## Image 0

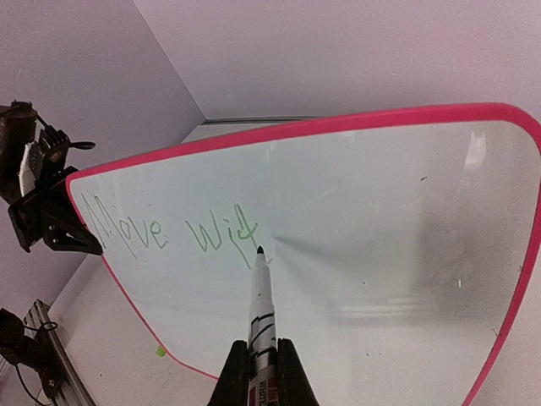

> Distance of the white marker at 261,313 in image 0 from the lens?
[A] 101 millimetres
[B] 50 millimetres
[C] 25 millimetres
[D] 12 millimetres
[A]
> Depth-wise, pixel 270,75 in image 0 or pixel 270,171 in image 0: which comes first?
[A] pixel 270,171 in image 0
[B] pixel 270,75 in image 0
[A]
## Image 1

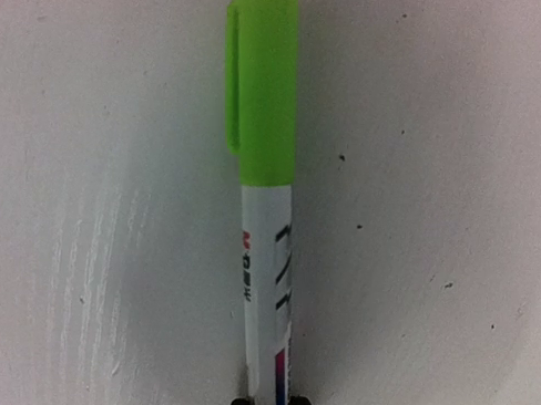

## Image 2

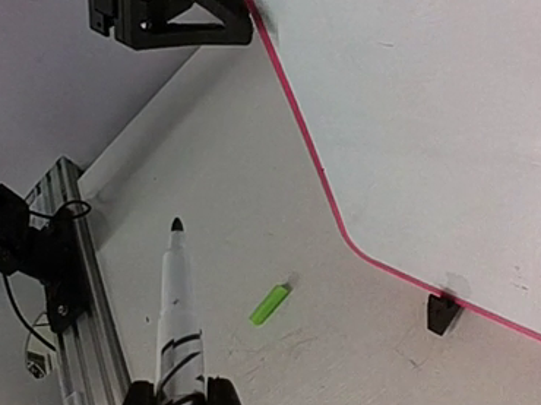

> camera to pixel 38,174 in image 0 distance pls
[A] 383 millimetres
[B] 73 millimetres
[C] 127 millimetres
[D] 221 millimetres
[D]
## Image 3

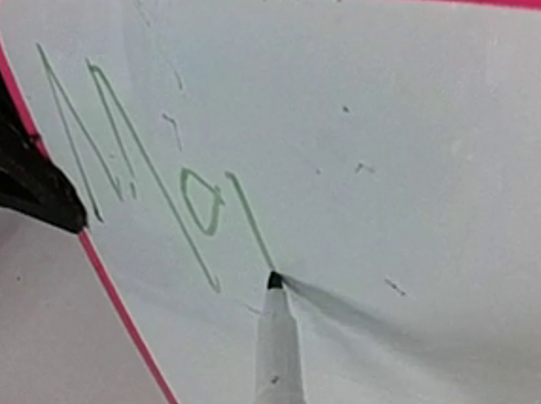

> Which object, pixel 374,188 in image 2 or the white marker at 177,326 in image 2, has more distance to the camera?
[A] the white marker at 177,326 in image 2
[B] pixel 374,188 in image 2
[B]
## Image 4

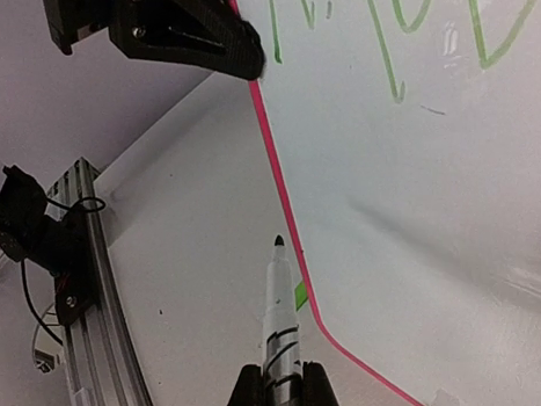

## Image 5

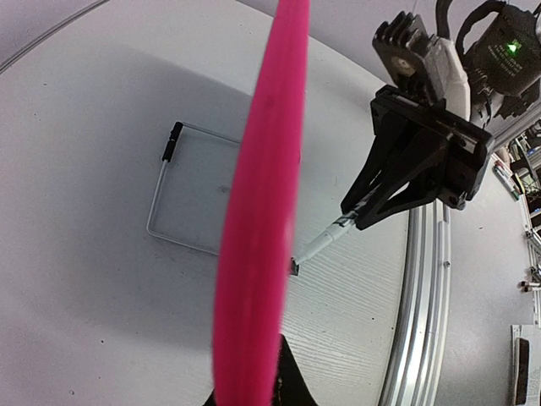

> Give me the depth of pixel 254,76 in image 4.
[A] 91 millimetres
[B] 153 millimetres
[B]
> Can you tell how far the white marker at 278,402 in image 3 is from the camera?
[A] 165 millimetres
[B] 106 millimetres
[B]
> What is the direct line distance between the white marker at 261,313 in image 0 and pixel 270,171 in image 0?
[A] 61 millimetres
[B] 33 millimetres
[A]
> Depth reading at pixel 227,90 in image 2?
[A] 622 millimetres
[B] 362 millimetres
[A]
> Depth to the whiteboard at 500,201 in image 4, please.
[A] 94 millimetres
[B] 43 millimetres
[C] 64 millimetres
[A]
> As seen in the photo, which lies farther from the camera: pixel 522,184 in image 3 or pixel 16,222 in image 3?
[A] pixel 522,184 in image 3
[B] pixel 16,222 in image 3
[B]
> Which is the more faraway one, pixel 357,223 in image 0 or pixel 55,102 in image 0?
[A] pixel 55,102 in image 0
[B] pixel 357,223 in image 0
[A]
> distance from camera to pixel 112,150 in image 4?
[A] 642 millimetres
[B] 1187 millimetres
[A]
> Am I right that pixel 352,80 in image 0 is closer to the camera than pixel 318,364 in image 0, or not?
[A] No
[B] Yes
[A]
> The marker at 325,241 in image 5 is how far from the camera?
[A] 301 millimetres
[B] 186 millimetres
[B]
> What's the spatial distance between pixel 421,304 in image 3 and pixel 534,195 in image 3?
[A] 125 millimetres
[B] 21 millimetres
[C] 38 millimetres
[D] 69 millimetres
[C]
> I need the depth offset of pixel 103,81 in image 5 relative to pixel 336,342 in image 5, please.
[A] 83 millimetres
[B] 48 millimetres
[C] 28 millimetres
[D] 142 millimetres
[B]
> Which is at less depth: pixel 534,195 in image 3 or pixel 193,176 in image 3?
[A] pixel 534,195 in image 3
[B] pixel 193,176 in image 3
[A]
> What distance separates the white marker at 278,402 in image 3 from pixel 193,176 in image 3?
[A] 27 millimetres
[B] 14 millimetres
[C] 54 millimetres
[C]
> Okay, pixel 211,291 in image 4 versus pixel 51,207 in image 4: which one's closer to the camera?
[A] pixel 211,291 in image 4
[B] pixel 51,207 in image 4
[A]
